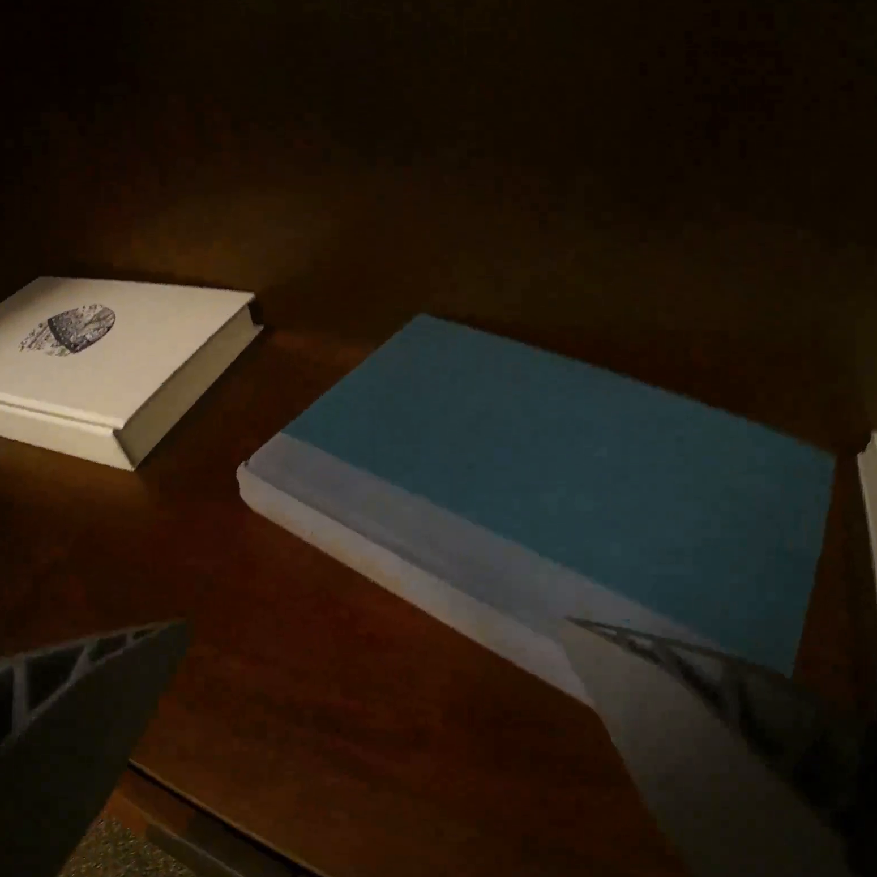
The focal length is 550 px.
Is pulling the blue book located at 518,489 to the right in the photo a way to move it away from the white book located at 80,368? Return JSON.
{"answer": "yes"}
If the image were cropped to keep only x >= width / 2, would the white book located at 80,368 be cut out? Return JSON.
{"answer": "yes"}
